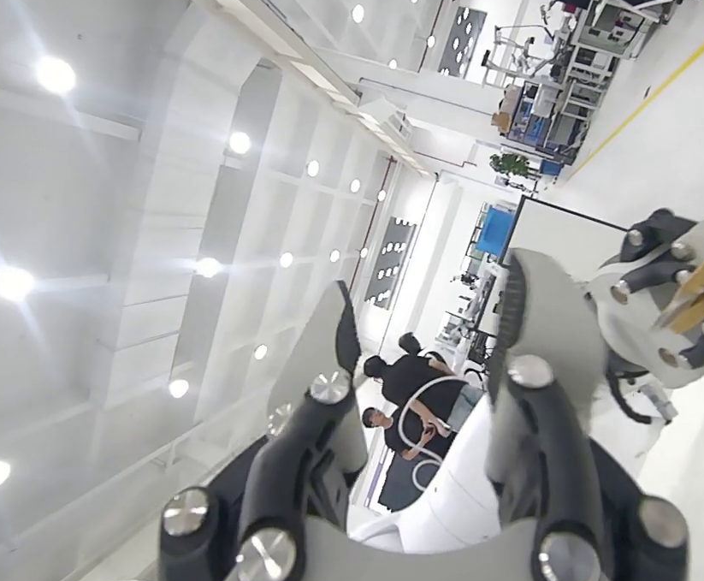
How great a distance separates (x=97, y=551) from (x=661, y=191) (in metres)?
5.678

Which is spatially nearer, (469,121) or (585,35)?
(585,35)

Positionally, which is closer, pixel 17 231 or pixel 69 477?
pixel 17 231

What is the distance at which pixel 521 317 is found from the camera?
97mm

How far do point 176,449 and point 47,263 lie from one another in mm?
2443

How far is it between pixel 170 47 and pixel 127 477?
3.857 metres

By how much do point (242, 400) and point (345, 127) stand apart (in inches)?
150.02

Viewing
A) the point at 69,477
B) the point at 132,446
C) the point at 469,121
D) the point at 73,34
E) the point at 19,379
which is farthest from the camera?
the point at 469,121

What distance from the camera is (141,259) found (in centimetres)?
353.8

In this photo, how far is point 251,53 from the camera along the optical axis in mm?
3698

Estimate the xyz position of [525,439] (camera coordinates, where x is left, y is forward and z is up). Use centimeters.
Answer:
(-3.5, 7.7, -2.9)

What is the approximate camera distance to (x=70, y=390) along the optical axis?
3.482 m

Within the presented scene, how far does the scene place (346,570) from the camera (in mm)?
59

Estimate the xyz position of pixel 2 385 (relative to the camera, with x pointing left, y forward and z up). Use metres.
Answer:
(2.451, 3.030, -0.667)

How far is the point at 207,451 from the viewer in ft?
16.403

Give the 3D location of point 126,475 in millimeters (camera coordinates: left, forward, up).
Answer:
(2156, 4112, -1772)

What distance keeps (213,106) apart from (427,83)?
8.485 ft

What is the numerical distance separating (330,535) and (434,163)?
6.742 meters

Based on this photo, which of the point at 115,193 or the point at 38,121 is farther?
the point at 115,193

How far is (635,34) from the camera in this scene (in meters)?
3.712

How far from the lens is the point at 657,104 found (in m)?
2.939

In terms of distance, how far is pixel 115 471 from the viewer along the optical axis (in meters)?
4.051

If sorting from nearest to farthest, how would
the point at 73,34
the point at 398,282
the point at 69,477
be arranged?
the point at 73,34 < the point at 69,477 < the point at 398,282
